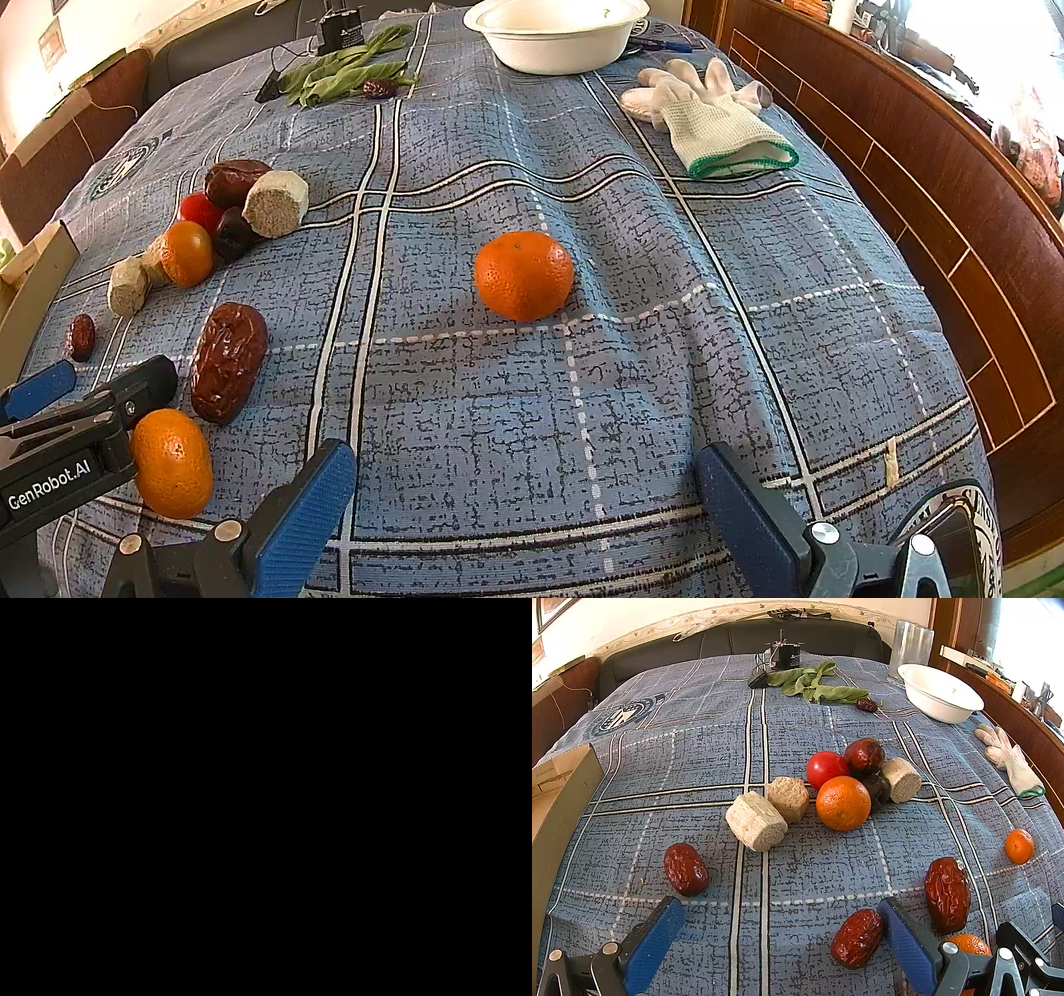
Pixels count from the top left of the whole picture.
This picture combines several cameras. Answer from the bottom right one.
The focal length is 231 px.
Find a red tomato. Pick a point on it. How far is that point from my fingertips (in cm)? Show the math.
Where the fingertips would meet: at (779, 891), depth ≈ 13.1 cm
Red tomato: at (825, 769), depth ≈ 14.0 cm
Forward = object depth - fingertip depth = 14.0 - 13.1 = 0.9 cm
Right of the fingertips ≈ 2.9 cm
Down from the fingertips ≈ -7.4 cm
Distance = sqrt(forward^2 + right^2 + down^2) = sqrt(0.9^2 + 2.9^2 + (-7.4)^2) = 8.0 cm
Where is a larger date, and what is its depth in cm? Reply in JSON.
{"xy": [948, 894], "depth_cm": 9.5}
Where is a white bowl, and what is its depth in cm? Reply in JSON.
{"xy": [939, 692], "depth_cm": 27.3}
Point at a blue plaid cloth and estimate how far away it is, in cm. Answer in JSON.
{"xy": [752, 747], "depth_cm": 18.3}
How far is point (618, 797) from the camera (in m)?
0.163
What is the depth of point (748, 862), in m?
0.128
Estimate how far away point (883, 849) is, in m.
0.133
